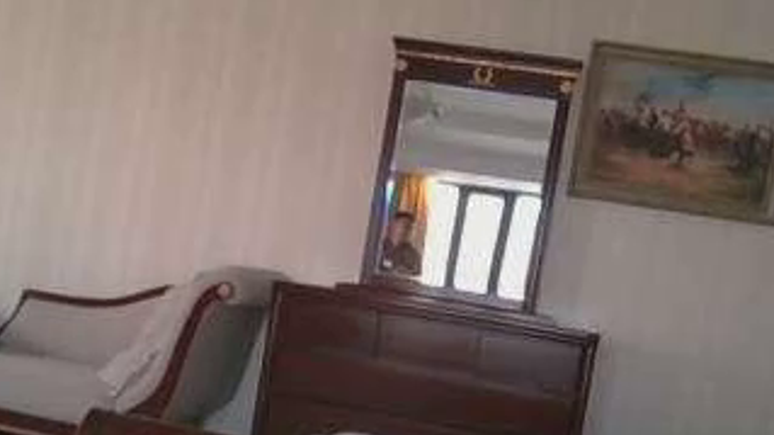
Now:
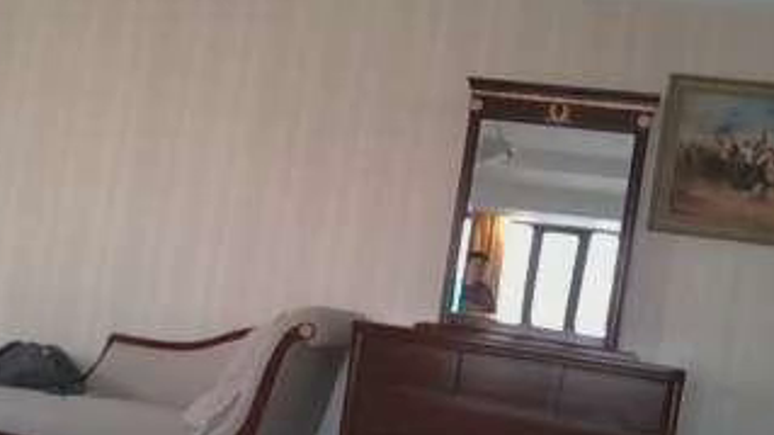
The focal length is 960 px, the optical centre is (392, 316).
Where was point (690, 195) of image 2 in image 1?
[609, 161]
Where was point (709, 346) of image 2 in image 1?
[624, 311]
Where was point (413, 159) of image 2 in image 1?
[337, 118]
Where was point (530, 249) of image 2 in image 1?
[455, 210]
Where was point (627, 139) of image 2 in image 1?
[549, 104]
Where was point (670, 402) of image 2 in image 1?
[585, 365]
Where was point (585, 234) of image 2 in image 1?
[510, 196]
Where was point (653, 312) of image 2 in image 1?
[571, 276]
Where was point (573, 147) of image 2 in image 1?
[497, 109]
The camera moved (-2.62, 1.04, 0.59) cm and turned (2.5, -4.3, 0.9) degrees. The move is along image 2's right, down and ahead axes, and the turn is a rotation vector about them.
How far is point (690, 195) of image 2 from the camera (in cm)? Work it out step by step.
In image 1: (609, 161)
Lens distortion: small
Corrected for the turn = (609, 161) rotated by (-2.5, 4.3, -0.9) degrees = (682, 197)
Parallax in x = 682 - 690 = -8 px, too small to triangulate
Depth: about 364.5 cm
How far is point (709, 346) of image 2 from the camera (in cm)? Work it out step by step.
In image 1: (624, 311)
Lens distortion: small
Corrected for the turn = (624, 311) rotated by (-2.5, 4.3, -0.9) degrees = (702, 349)
Parallax in x = 702 - 709 = -7 px, too small to triangulate
Depth: about 362.0 cm
